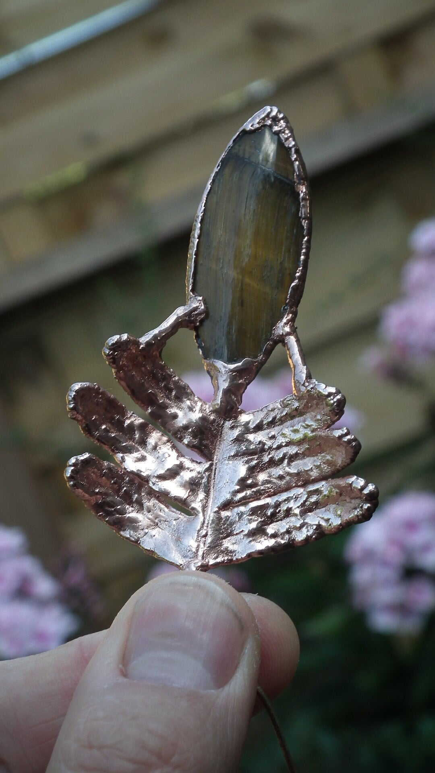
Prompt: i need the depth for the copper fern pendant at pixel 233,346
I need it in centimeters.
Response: Close to 14.1 centimeters.

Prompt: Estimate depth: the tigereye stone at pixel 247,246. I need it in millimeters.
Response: 141 millimeters.

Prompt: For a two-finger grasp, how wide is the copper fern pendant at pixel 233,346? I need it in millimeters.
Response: Looks like 34 millimeters.

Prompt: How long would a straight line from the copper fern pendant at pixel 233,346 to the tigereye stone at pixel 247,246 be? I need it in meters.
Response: The distance is about 0.013 meters.

